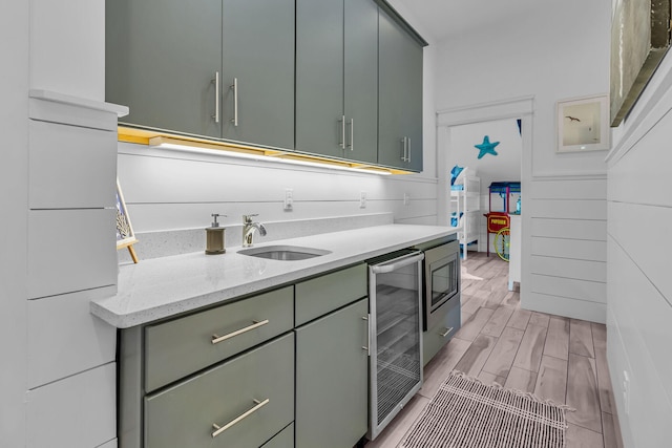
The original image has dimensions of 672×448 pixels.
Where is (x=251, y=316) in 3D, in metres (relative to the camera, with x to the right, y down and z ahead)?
(-0.24, 0.26, 0.95)

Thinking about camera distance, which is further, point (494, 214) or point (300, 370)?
point (494, 214)

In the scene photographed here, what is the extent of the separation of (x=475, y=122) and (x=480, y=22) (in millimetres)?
969

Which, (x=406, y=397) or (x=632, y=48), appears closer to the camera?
(x=632, y=48)

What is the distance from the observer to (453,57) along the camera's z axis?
3.64 metres

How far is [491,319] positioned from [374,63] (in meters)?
2.40

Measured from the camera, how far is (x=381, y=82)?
220cm

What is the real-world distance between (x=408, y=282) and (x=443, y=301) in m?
0.55

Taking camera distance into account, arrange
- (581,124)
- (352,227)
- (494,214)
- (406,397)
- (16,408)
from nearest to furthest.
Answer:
1. (16,408)
2. (406,397)
3. (352,227)
4. (581,124)
5. (494,214)

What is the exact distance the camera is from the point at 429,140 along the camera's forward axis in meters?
3.65

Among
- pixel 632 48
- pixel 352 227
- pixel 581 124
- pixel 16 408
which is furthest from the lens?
pixel 581 124

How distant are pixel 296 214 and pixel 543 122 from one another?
263 cm

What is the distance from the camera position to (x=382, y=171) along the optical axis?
2.63 meters

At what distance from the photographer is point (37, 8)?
708 millimetres

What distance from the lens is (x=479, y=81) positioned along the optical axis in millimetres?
3482

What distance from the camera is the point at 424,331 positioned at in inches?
75.7

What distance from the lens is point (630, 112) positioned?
136 cm

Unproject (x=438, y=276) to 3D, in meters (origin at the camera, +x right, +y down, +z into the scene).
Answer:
(0.65, 0.33, 2.10)

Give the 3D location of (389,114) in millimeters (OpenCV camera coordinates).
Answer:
(365, -752, 2287)

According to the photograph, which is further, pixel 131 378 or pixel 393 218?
pixel 393 218

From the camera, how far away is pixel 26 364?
686 millimetres

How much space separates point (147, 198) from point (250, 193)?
52cm

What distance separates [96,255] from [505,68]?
149 inches
